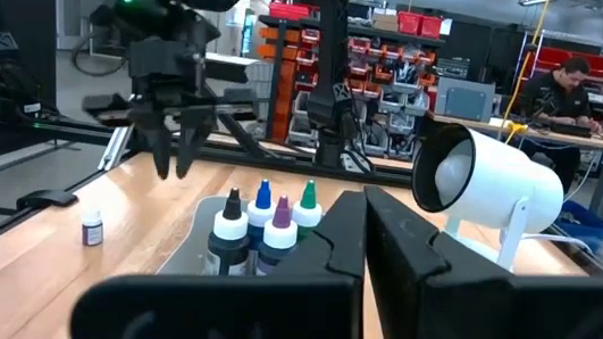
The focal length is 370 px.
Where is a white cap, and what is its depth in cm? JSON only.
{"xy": [228, 229], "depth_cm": 29.8}
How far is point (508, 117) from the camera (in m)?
2.346
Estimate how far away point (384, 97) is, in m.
2.267
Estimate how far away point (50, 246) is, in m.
0.387
